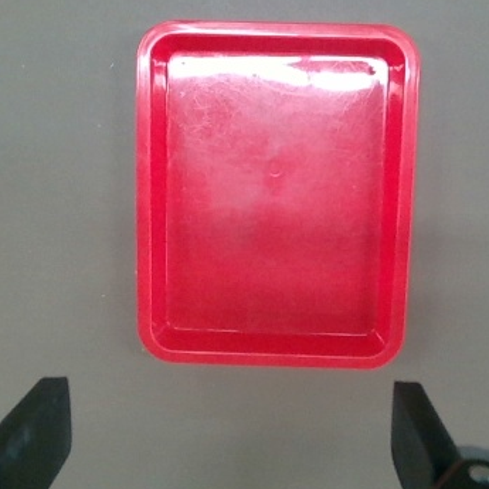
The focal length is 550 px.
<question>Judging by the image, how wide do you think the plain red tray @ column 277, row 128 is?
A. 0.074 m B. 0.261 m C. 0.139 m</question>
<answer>B</answer>
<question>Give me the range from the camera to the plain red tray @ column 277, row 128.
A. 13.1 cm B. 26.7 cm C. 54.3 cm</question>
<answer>C</answer>
